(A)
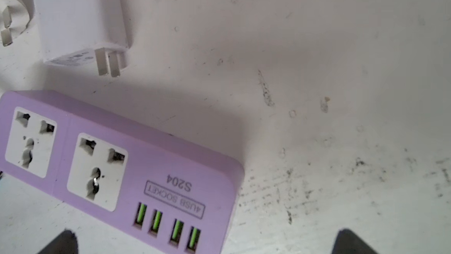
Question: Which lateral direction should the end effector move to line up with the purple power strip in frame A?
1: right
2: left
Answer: 2

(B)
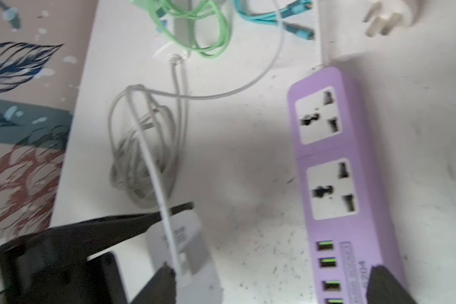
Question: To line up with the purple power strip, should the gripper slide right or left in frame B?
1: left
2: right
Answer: 2

